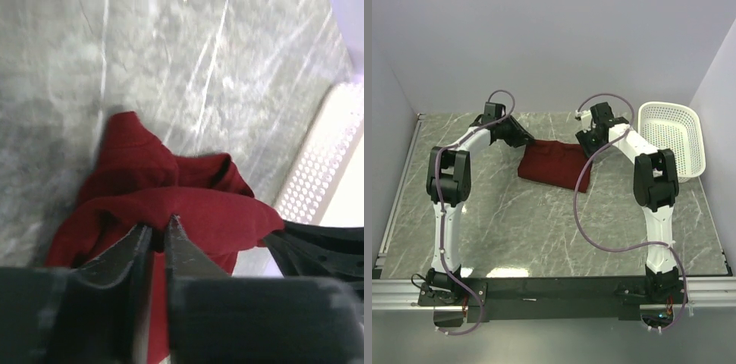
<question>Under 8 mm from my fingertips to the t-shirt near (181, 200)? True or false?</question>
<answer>False</answer>
